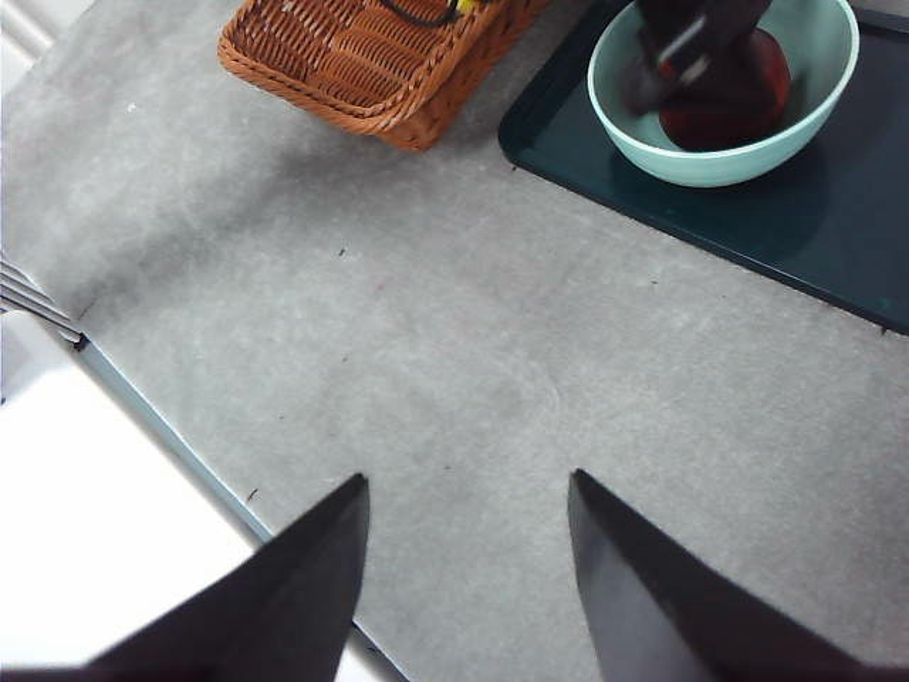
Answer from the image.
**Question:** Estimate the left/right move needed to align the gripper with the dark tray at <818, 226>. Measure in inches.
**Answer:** Best guess: 6.8 in right.

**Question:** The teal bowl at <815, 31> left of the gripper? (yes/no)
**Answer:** No

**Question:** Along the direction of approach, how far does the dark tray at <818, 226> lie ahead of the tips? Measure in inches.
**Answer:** Around 8.2 in forward.

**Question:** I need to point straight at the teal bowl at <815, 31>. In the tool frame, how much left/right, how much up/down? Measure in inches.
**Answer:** The gripper should go 6.6 in right and 3.9 in up.

